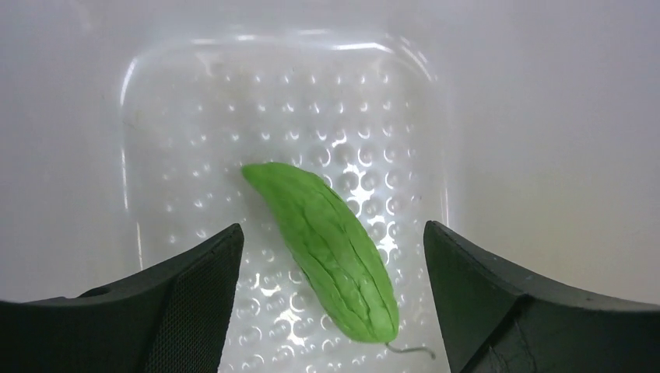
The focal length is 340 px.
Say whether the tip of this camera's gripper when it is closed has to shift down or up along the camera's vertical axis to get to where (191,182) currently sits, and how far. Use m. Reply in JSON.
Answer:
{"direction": "up", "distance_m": 0.022}

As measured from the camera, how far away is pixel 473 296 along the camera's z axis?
3.79 inches

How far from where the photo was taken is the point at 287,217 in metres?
0.170

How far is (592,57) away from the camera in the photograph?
0.953 ft

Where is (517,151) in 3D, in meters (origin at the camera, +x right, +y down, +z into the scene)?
(0.147, -0.029, 0.269)

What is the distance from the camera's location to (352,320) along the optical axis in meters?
0.164

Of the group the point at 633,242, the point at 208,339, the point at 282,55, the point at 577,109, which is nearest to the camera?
the point at 208,339

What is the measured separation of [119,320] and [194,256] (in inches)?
1.66

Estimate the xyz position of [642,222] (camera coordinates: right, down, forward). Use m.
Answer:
(0.294, 0.035, 0.319)

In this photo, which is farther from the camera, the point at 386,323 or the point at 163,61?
the point at 163,61

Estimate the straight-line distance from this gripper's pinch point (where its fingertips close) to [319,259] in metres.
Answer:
0.024

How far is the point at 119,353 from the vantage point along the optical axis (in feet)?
0.207

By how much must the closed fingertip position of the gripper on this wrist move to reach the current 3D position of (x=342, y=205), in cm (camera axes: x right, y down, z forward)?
(0.3, -0.9, 2.9)

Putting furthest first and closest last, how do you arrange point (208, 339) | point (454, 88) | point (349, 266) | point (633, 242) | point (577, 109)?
point (633, 242) > point (577, 109) > point (454, 88) > point (349, 266) > point (208, 339)

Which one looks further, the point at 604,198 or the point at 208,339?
the point at 604,198

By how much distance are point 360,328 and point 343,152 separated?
4.33 inches

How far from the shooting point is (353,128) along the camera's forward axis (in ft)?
0.741

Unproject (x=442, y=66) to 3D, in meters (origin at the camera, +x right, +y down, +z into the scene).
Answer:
(0.078, -0.088, 0.245)

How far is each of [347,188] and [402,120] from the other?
0.063 m

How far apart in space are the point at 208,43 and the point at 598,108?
0.324 metres

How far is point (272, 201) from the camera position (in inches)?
6.90

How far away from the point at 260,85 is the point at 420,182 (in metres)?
0.128

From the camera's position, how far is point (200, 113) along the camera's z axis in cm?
19.6

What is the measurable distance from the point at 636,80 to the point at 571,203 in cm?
13.6

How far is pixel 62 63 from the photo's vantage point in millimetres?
175

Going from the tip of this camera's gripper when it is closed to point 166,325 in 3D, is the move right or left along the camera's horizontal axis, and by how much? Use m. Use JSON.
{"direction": "left", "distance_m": 0.040}
